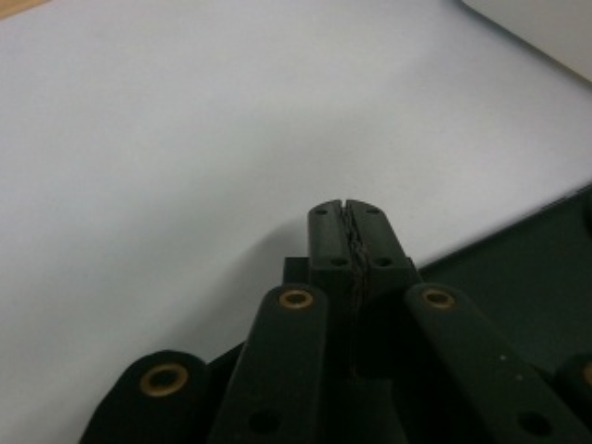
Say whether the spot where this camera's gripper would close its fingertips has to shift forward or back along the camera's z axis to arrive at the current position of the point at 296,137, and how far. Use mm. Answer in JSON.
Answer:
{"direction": "forward", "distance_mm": 21}

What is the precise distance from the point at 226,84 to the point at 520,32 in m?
0.118

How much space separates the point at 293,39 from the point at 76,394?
0.449ft

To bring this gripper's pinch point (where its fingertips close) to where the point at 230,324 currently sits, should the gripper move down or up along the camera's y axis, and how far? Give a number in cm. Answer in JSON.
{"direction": "down", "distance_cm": 1.9}

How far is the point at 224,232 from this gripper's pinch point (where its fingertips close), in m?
0.033

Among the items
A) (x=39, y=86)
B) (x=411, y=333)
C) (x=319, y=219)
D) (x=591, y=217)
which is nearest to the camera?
(x=411, y=333)

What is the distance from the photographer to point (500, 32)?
0.543 feet

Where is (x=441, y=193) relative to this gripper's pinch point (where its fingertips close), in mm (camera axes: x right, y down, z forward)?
(34, -17, 15)

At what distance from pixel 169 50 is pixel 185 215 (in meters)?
0.070

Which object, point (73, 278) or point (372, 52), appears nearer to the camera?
point (73, 278)

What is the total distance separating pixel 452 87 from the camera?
0.150 meters

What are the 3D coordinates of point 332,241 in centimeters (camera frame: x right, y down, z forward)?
(0.7, 0.4, 8.3)

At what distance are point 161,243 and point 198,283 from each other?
0.017 metres

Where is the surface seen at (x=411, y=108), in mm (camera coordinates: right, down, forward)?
(42, -41, 144)

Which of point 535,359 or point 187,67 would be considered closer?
point 535,359

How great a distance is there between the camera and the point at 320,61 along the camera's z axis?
15.1 cm

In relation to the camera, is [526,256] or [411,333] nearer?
[411,333]

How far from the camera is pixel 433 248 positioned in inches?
4.68

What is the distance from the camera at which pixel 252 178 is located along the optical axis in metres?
0.126

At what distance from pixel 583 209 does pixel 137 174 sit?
0.135 meters

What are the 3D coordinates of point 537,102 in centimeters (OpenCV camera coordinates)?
(9.1, -4.5, 14.9)

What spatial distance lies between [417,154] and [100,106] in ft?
0.352

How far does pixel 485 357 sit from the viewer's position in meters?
0.056

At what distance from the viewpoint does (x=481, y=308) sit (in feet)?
0.300

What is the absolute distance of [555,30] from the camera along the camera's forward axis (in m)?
0.148

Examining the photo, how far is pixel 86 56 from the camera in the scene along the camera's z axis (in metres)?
0.145

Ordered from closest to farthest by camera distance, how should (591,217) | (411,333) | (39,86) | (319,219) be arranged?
(411,333)
(319,219)
(591,217)
(39,86)
